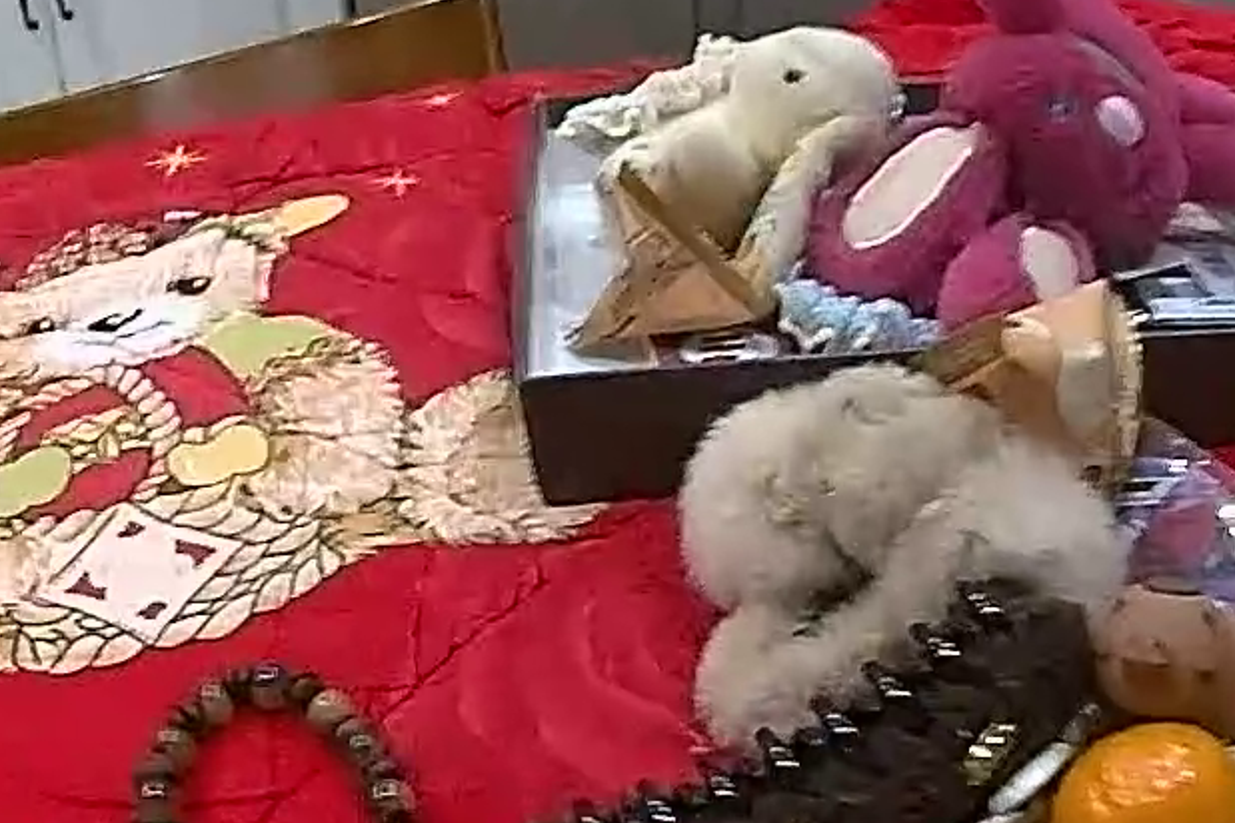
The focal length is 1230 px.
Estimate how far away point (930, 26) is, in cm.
63.5
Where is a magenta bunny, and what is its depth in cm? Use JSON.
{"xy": [1074, 136], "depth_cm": 36.9}
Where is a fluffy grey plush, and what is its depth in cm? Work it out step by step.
Position in the image: (874, 516)
Edges: (697, 591), (1075, 461)
Span in pixels = √((1075 - 697)² + (591 - 461)²) = 400 px
Actual span ≈ 8.6 cm
Distance = focal length · actual span / span in pixels = 1230 · 8.6 / 400 = 26.4 cm
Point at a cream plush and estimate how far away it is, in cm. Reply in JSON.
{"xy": [774, 116], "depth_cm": 37.0}
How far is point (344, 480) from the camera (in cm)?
31.9
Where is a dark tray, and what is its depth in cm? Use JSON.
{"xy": [632, 434], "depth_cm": 30.4}
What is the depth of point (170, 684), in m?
0.256
